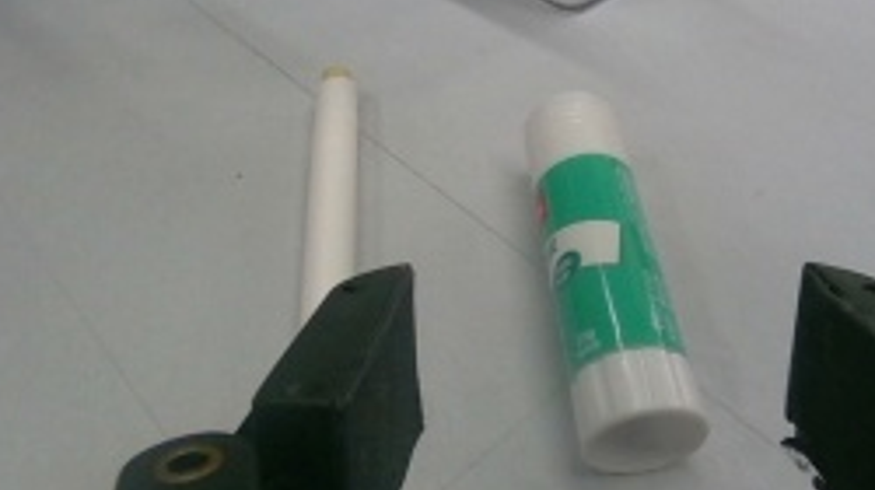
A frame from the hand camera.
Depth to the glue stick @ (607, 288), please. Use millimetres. 156 mm
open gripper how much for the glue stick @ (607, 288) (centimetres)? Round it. 2 cm
